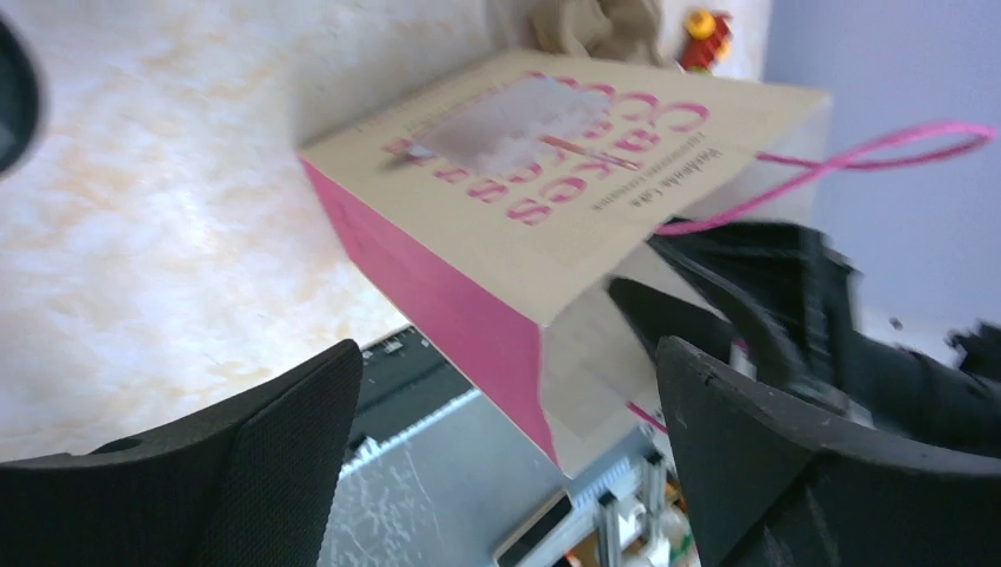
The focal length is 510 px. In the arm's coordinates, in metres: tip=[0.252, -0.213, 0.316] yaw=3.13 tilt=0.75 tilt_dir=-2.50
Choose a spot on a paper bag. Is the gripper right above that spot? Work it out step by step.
Paper bag: at (488, 253)
Spot straight below the gripper: (261, 166)
Gap right in the image ≈ 0.032 m
Gap up in the image ≈ 0.004 m
Image right, in the arm's axes = (cos(yaw), sin(yaw)) = (cos(3.13), sin(3.13)) = (-1.000, 0.012)
Image up, in the arm's axes = (-sin(yaw), cos(yaw)) = (-0.012, -1.000)
Move = gap right · image right + gap up · image up = 0.032 · (-1.000, 0.012) + 0.004 · (-0.012, -1.000) = (-0.032, -0.004) m
Target = tip + move = (0.252, -0.213) + (-0.032, -0.004) = (0.220, -0.217) m
Length of the move = √((-0.032)² + (-0.004)²) = 0.032 m
Lined up (within 0.02 m)? 0.032 ≥ 0.02, so no
